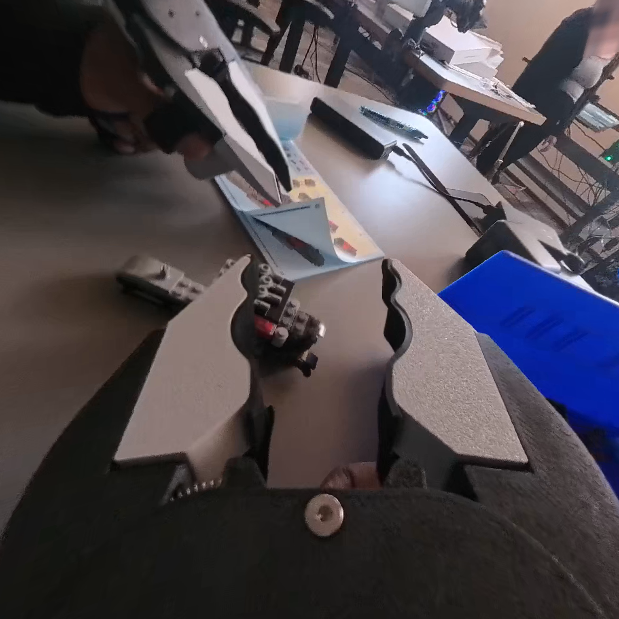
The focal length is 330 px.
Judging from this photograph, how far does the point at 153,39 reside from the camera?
0.600ft

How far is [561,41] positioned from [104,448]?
293.8 centimetres

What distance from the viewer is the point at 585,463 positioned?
0.062 meters

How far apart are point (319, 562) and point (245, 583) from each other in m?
0.010

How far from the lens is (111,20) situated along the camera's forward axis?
0.660ft

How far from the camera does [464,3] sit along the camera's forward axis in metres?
1.013

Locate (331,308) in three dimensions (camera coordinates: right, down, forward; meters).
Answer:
(0.018, -0.003, 0.257)

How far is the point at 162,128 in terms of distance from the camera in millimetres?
217

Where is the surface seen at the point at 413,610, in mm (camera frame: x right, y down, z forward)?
(13, 38, 44)

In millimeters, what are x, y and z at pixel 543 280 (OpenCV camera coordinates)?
(151, -20, 202)

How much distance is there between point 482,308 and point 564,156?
10.916 feet

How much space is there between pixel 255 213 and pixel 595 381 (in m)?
0.311

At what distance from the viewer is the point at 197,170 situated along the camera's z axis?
0.815ft

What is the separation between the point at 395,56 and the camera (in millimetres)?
1098

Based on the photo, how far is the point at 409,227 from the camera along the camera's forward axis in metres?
0.377

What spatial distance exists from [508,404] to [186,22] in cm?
27.2

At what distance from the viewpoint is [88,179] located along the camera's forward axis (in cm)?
24.4
